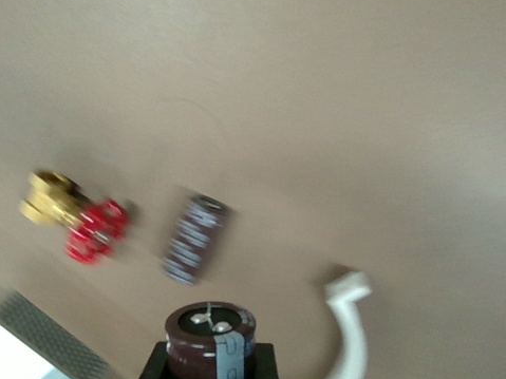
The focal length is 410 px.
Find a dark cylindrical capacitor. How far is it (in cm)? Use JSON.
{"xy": [210, 334], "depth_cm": 13.4}
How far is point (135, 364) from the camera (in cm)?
36.0
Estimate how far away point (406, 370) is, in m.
0.334
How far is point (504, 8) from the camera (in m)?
0.252
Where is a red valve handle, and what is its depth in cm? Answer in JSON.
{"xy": [102, 225], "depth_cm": 28.3}
